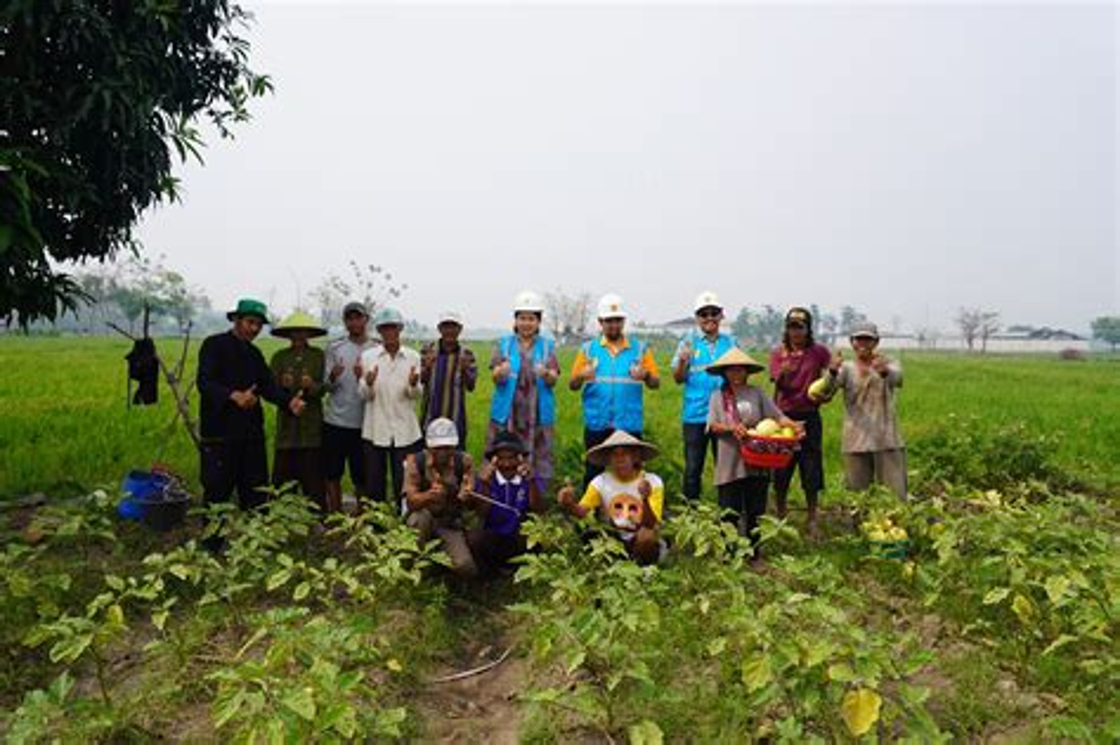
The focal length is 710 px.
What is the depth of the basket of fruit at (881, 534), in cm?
502.7
